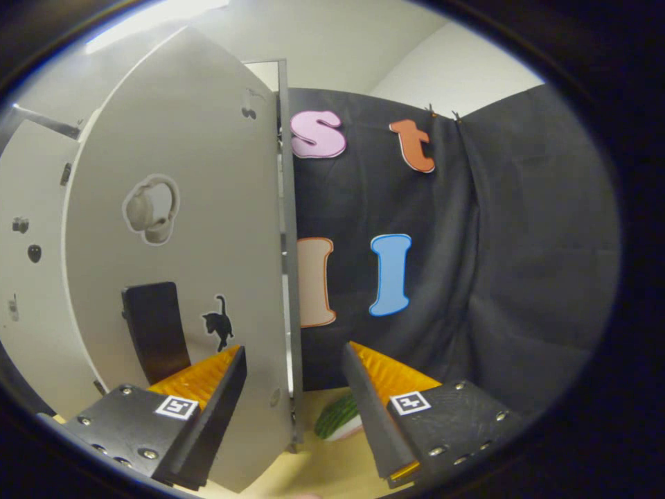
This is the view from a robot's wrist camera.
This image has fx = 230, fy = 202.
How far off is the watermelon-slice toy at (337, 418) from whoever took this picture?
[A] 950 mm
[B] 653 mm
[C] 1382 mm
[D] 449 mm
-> D
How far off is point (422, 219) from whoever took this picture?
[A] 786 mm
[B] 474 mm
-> A
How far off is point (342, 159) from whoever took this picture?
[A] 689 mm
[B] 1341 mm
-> A
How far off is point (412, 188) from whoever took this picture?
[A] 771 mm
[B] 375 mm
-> A
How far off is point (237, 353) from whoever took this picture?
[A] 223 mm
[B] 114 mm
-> B
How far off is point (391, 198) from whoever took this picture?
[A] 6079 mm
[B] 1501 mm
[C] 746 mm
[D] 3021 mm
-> C
